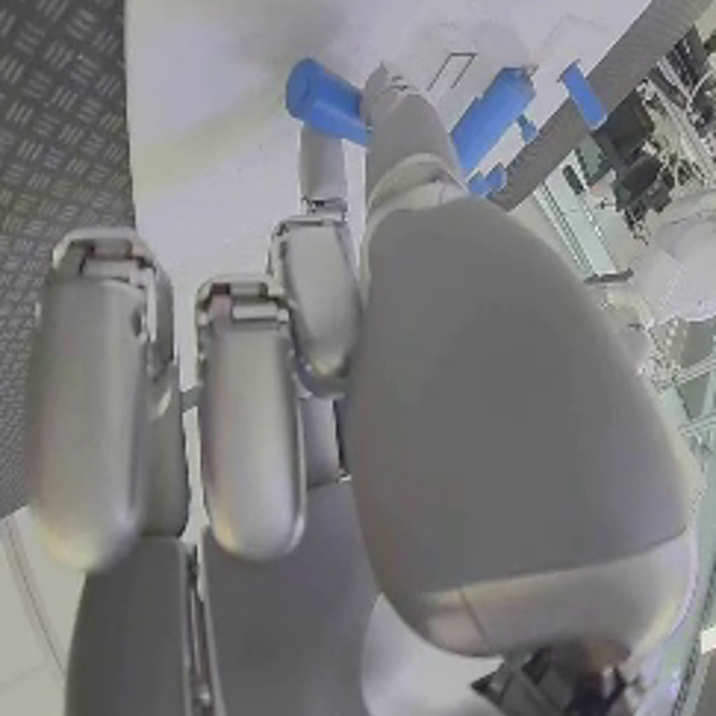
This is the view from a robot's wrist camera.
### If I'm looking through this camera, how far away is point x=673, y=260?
Looks like 31.5 cm.

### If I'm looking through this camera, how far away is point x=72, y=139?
Looks like 8.9 cm.

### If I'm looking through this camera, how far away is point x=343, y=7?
Looks like 9.8 cm.

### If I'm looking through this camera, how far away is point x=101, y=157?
Looks like 10.2 cm.

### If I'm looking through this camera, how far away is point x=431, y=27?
Looks like 12.5 cm.

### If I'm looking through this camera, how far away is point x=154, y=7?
Looks like 7.0 cm.

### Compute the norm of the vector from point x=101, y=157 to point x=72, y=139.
I'd say 1.2 cm.

